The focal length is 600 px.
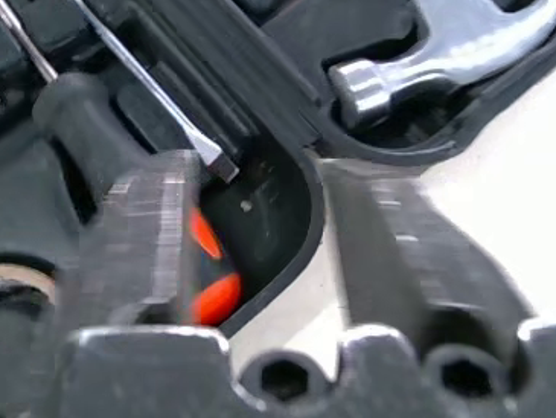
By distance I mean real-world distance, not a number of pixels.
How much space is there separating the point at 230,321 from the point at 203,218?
0.031m

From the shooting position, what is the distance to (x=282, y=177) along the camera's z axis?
0.181 meters

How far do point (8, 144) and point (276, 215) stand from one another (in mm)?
90

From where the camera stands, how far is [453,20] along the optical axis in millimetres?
197

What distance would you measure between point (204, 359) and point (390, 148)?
13.9 cm

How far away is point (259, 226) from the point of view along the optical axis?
0.182m

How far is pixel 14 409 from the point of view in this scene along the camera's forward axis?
0.514 ft

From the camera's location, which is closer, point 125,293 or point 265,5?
point 125,293

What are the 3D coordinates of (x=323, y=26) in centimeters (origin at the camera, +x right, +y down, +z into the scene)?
(1.5, -6.0, 19.5)

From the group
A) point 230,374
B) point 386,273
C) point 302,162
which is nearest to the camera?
point 230,374

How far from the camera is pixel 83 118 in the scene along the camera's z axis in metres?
0.173

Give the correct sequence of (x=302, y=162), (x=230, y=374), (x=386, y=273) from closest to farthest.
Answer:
(x=230, y=374), (x=386, y=273), (x=302, y=162)

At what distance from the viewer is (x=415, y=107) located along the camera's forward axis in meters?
0.195

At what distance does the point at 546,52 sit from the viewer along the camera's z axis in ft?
0.628

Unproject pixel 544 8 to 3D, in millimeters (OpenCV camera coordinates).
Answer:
(84, -63, 193)

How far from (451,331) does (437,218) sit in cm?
1.8

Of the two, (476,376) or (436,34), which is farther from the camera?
(436,34)

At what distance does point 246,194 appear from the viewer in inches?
7.27

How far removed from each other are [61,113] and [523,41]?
0.144 meters

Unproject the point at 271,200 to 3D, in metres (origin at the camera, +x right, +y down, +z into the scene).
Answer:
(-0.002, -0.003, 0.182)

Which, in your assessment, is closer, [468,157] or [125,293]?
[125,293]

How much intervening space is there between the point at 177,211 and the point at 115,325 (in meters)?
0.023

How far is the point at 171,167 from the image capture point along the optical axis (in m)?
0.105
